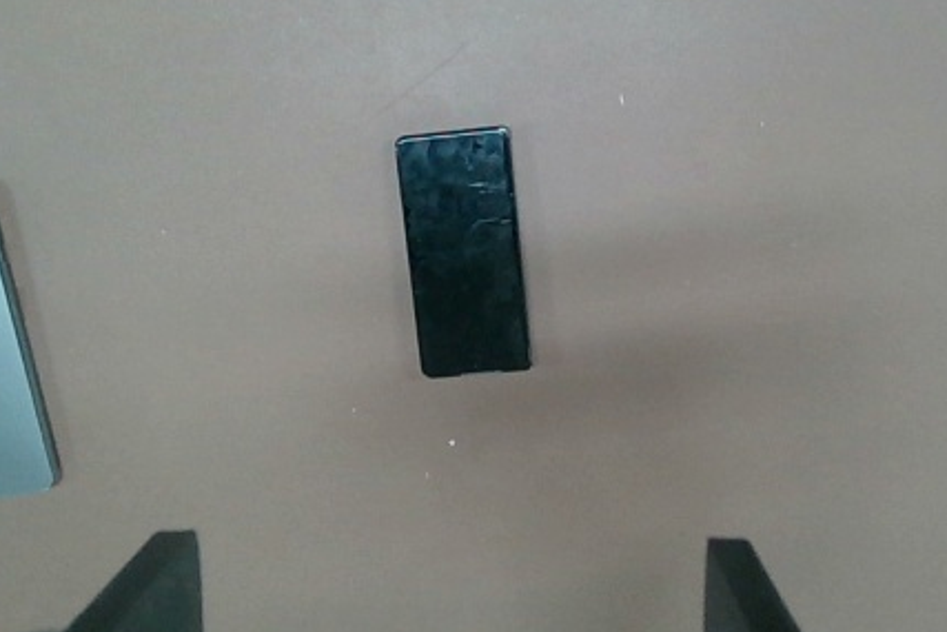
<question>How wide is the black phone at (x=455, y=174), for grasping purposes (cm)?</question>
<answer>around 7.1 centimetres</answer>
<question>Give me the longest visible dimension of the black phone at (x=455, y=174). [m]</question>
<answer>around 0.156 metres</answer>
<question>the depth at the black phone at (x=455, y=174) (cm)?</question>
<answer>around 54.3 centimetres</answer>
